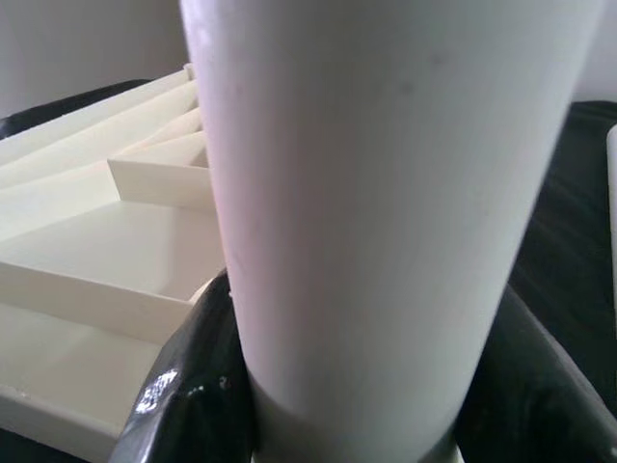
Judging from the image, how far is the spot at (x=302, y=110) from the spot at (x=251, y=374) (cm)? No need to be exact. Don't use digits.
four centimetres

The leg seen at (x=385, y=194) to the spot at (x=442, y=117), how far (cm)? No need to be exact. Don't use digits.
one centimetre

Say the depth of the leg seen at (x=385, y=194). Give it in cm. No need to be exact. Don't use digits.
five centimetres

